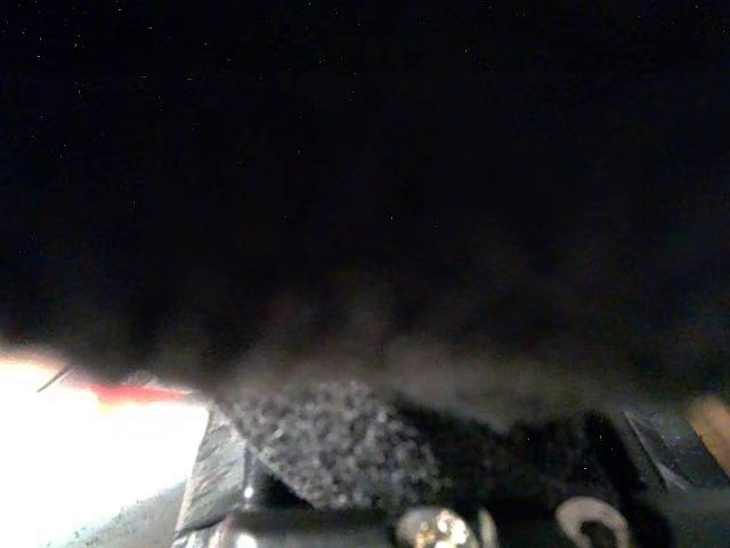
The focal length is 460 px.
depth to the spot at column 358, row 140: 1.4 in
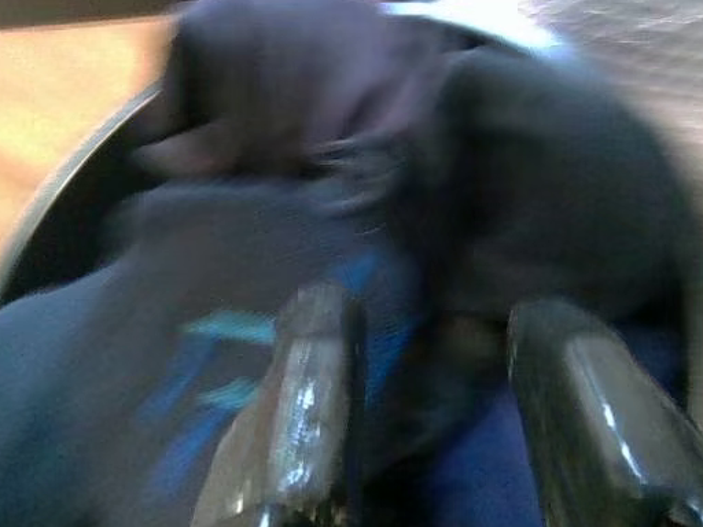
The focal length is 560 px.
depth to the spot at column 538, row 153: 6.4 in
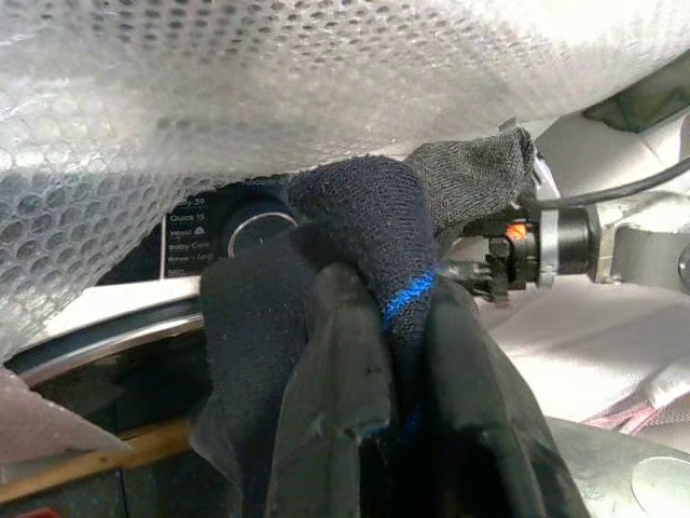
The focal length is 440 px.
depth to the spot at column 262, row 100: 7.0 in
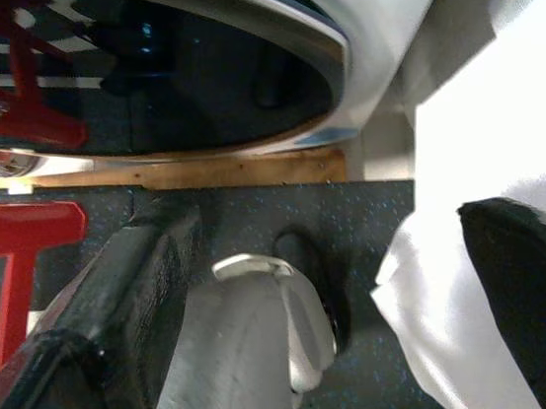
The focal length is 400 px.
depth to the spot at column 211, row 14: 7.3 in
